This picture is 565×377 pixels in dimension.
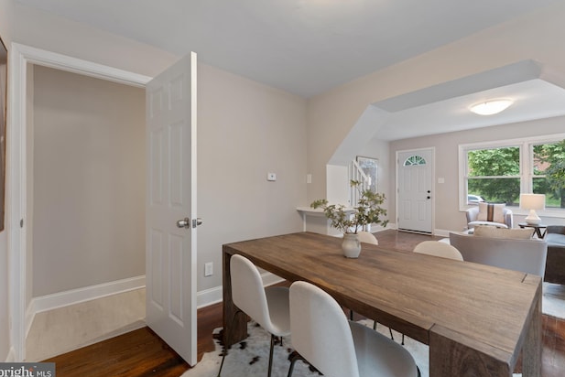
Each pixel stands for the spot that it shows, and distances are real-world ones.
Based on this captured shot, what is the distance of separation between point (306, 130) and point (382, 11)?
184cm

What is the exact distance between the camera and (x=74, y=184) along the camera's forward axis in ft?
8.47

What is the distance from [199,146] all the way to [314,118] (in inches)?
63.2

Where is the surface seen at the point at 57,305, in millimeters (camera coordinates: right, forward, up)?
(-2110, 2435, -1095)

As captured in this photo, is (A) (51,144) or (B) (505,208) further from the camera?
(B) (505,208)

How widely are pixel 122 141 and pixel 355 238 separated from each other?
2.70 meters

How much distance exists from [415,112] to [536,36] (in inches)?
95.0

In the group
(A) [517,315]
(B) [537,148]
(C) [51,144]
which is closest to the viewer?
(A) [517,315]

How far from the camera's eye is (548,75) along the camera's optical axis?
1796 mm

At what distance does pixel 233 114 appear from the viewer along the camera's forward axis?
109 inches

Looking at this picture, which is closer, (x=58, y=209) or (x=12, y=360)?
(x=12, y=360)

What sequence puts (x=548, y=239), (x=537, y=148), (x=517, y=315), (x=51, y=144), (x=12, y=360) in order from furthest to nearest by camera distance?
(x=537, y=148), (x=548, y=239), (x=51, y=144), (x=12, y=360), (x=517, y=315)

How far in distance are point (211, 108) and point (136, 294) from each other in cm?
213

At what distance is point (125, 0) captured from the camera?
1.68 meters

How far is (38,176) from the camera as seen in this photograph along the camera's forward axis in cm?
239

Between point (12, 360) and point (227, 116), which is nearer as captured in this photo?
point (12, 360)

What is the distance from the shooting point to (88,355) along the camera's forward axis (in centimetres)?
174

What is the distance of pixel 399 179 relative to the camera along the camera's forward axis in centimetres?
656

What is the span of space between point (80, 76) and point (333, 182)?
298 centimetres

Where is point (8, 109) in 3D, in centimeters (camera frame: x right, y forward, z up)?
(-158, 150, 46)

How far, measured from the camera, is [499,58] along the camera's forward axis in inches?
74.4

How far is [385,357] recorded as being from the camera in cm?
106

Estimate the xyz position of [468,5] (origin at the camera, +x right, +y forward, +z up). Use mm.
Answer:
(1224, 1677, 1201)
